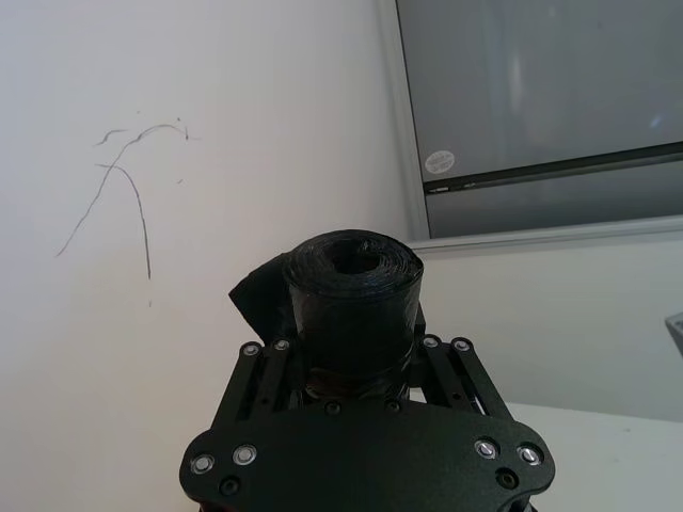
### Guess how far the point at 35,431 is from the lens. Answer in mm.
302 mm

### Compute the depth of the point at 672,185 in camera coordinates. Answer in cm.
84.1 cm

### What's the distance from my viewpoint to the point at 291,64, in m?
0.557 m

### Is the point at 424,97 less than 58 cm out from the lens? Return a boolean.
False

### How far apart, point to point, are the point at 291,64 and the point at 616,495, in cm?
68.9 cm

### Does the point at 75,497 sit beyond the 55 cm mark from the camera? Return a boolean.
False

